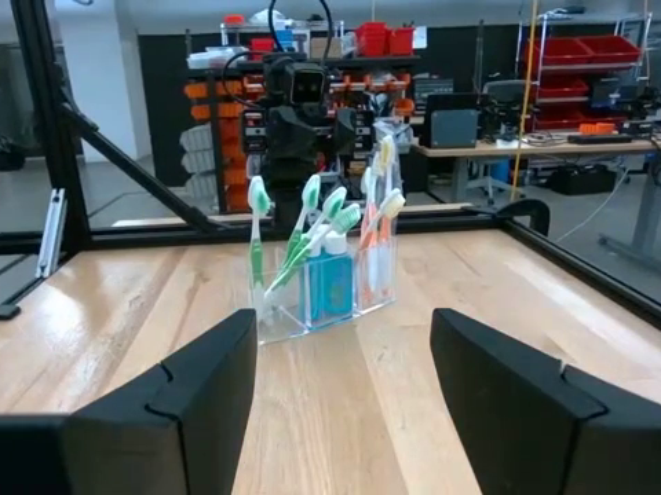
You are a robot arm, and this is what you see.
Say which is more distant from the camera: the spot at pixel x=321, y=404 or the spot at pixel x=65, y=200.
The farther one is the spot at pixel x=65, y=200.

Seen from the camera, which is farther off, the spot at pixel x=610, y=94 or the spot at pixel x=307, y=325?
I think the spot at pixel x=610, y=94.

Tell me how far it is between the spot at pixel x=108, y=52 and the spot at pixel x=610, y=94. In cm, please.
Around 531.4 cm, point to point.

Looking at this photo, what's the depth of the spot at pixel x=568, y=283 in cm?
Its depth is about 56.8 cm.

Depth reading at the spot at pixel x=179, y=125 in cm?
Its depth is about 417.3 cm.

